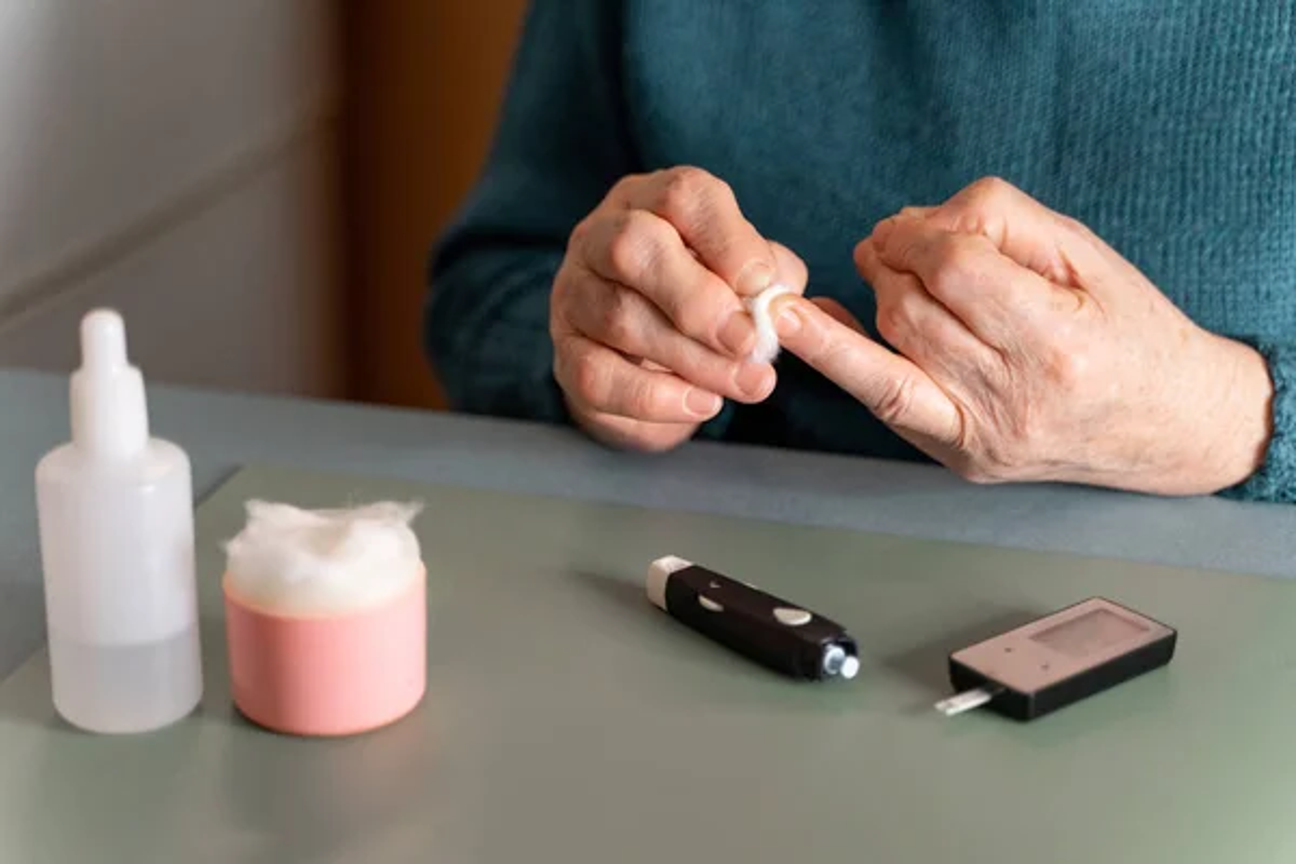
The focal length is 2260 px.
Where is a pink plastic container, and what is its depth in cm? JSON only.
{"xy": [329, 664], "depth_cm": 74.7}
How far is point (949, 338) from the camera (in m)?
0.93
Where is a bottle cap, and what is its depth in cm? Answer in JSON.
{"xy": [106, 392], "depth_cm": 73.2}
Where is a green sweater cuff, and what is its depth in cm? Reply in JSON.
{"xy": [1281, 430], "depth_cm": 100.7}
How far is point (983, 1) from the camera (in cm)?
112.9
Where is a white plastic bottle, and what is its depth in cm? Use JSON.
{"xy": [119, 551], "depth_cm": 74.4}
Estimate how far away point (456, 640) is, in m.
0.83
